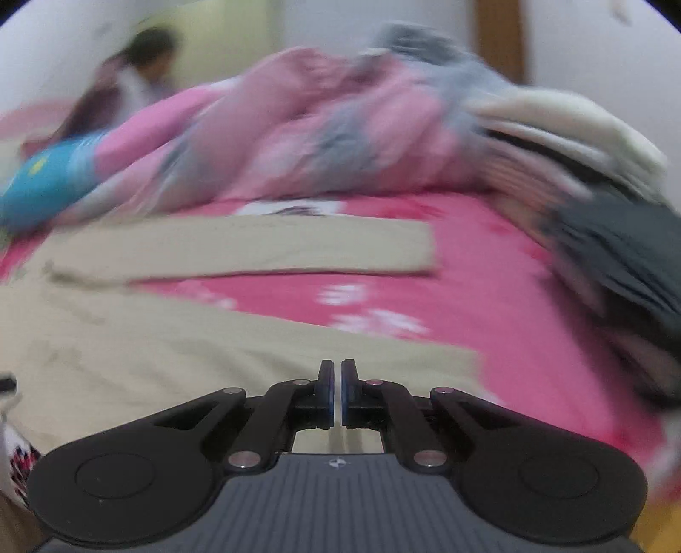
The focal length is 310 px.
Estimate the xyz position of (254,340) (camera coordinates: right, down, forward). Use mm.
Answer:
(-66, 38, 249)

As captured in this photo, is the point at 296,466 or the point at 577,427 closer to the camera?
the point at 296,466

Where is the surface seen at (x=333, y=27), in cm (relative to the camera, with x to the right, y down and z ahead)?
(-2.9, -201.9, 181.4)

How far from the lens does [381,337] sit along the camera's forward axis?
0.794 feet

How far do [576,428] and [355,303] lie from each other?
0.690 ft

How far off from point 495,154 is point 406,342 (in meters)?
0.423

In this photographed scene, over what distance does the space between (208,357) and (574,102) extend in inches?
19.64

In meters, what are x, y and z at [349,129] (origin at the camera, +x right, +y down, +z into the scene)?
(0.022, -0.295, 0.530)

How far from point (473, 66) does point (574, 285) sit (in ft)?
2.158

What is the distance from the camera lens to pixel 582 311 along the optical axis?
0.844 feet

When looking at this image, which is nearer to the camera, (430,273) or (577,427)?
(577,427)

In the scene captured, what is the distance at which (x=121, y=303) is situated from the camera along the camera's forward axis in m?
0.308

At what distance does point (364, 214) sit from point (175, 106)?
54.2 centimetres

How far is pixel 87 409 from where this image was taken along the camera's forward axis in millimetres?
182

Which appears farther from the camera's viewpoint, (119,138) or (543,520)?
(119,138)

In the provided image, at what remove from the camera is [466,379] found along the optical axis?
0.203 metres

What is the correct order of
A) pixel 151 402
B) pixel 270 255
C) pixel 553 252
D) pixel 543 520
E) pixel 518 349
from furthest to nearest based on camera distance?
pixel 270 255 > pixel 553 252 > pixel 518 349 > pixel 151 402 > pixel 543 520

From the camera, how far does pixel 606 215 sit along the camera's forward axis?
225mm

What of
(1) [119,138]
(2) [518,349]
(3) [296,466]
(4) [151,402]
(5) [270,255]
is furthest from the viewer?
(1) [119,138]

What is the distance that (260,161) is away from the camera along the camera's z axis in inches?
22.75

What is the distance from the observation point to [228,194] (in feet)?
1.979

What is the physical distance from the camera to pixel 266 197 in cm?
58.3

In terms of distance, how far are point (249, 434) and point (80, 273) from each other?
1.542ft
